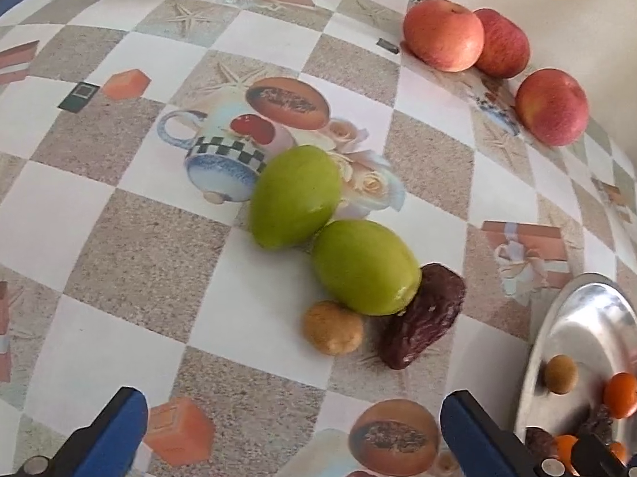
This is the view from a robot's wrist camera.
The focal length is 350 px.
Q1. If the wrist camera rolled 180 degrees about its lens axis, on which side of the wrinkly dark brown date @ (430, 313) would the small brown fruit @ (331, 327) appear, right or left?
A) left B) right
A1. B

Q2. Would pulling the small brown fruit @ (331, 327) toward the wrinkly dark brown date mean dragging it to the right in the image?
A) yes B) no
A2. A

